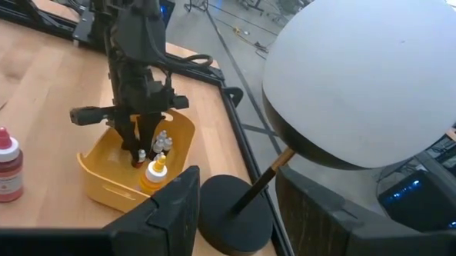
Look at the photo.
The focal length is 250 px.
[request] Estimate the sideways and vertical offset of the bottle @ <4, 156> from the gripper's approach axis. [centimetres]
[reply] left by 23.3 cm / down by 5.7 cm
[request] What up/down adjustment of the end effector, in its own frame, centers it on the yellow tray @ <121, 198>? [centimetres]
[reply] down by 14.3 cm
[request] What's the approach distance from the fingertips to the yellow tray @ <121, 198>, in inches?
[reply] approximately 7.7 in
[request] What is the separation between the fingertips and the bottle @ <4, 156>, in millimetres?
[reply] approximately 282 mm
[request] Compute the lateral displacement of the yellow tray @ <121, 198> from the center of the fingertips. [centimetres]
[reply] left by 13.1 cm
